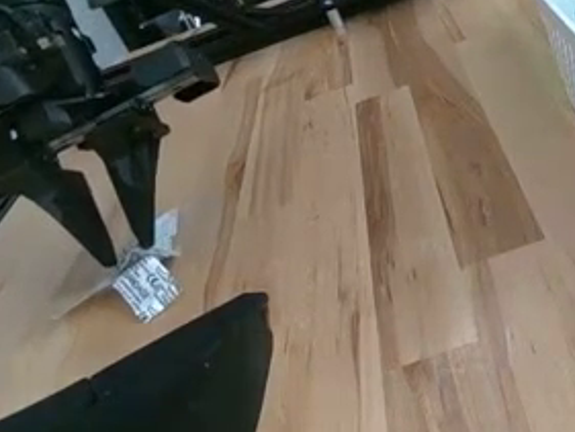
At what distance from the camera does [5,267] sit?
535 millimetres

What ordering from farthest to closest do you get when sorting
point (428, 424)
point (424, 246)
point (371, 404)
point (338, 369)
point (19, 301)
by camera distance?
point (19, 301) → point (424, 246) → point (338, 369) → point (371, 404) → point (428, 424)

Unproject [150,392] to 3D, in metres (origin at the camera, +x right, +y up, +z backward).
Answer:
(-0.014, -0.019, -0.075)

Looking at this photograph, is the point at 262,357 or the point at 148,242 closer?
the point at 262,357

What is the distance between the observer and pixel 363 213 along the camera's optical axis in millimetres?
387

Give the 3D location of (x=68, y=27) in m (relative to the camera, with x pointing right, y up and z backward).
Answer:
(-0.125, 0.111, -0.420)

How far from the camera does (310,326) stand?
32.9 cm

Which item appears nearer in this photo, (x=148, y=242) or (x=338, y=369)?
(x=338, y=369)

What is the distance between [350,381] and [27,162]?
243mm

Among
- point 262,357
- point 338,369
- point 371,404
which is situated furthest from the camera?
point 338,369

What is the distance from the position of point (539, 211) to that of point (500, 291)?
0.06 m

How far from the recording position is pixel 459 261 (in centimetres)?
31.7

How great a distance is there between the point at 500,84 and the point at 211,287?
236mm

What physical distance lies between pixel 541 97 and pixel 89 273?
32.0 centimetres

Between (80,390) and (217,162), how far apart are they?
459 millimetres

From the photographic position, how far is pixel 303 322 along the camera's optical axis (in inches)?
13.17

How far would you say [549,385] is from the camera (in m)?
0.24

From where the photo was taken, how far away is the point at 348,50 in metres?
0.62

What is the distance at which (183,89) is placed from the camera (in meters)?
0.41

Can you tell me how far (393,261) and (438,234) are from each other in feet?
0.09

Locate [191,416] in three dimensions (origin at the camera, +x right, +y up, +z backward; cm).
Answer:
(-1.1, -2.4, -8.2)

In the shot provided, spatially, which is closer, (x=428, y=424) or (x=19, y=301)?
(x=428, y=424)

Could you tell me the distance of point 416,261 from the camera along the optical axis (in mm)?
333
